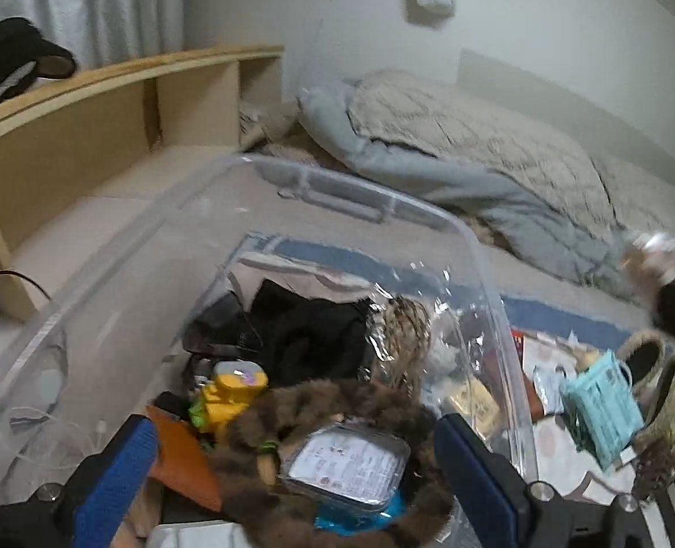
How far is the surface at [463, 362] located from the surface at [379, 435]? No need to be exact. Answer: Roughly 21 centimeters.
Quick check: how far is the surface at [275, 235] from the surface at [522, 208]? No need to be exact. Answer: Roughly 53 centimeters.
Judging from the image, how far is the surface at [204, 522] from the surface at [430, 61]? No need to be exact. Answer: Roughly 121 centimeters.
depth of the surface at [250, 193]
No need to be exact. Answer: Roughly 35 centimeters.
